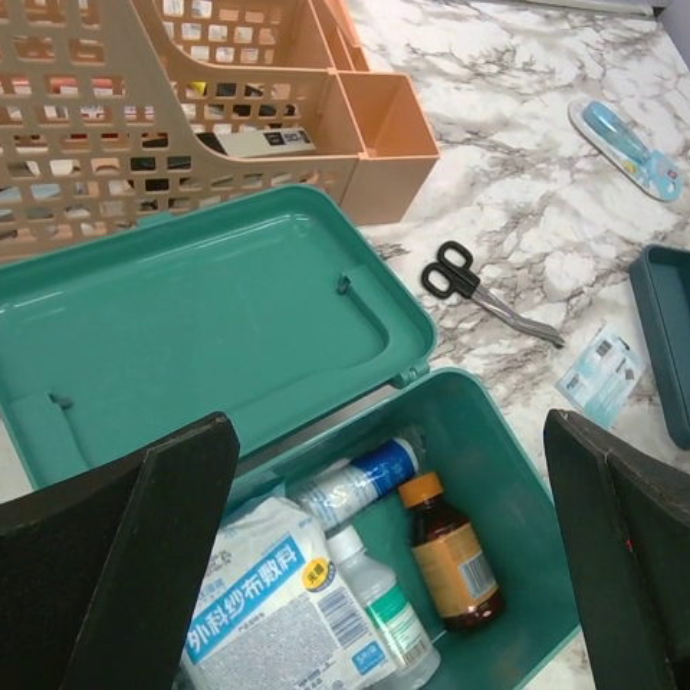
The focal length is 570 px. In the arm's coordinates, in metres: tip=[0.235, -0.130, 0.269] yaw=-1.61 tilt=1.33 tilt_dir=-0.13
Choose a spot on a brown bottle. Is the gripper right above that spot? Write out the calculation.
Brown bottle: pixel (466, 595)
Spot straight below the gripper: (279, 522)
Offset right in the picture ~ 0.124 m
Offset up in the picture ~ -0.034 m
Picture right, in the arm's axes = (cos(yaw), sin(yaw)) = (cos(-1.61), sin(-1.61)) = (-0.039, -0.999)
Picture up, in the arm's axes = (-sin(yaw), cos(yaw)) = (0.999, -0.039)
Move = offset right * picture right + offset up * picture up = 0.124 * (-0.039, -0.999) + (-0.034) * (0.999, -0.039) = (-0.039, -0.123) m
Goal = tip + move = (0.235, -0.130) + (-0.039, -0.123) = (0.196, -0.253) m
Distance to move = sqrt((-0.039)**2 + (-0.123)**2) = 0.129 m
Lined up (within 0.02 m)? 0.129 >= 0.02, so no
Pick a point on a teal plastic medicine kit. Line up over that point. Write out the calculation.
Teal plastic medicine kit: pixel (253, 308)
Spot straight below the gripper: (279, 522)
Offset right in the picture ~ -0.029 m
Offset up in the picture ~ 0.123 m
Picture right, in the arm's axes = (cos(yaw), sin(yaw)) = (cos(-1.61), sin(-1.61)) = (-0.039, -0.999)
Picture up, in the arm's axes = (-sin(yaw), cos(yaw)) = (0.999, -0.039)
Move = offset right * picture right + offset up * picture up = -0.029 * (-0.039, -0.999) + 0.123 * (0.999, -0.039) = (0.124, 0.024) m
Goal = tip + move = (0.235, -0.130) + (0.124, 0.024) = (0.359, -0.106) m
Distance to move = sqrt(0.124**2 + 0.024**2) = 0.126 m
Lined up before the move (within 0.02 m)? 0.126 >= 0.02, so no
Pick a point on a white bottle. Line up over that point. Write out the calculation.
White bottle: pixel (371, 581)
Spot straight below the gripper: (279, 522)
Offset right in the picture ~ 0.061 m
Offset up in the picture ~ -0.027 m
Picture right, in the arm's axes = (cos(yaw), sin(yaw)) = (cos(-1.61), sin(-1.61)) = (-0.039, -0.999)
Picture up, in the arm's axes = (-sin(yaw), cos(yaw)) = (0.999, -0.039)
Move = offset right * picture right + offset up * picture up = 0.061 * (-0.039, -0.999) + (-0.027) * (0.999, -0.039) = (-0.029, -0.060) m
Goal = tip + move = (0.235, -0.130) + (-0.029, -0.060) = (0.206, -0.190) m
Distance to move = sqrt((-0.029)**2 + (-0.060)**2) = 0.067 m
Lined up before the move (within 0.02 m)? 0.067 >= 0.02, so no
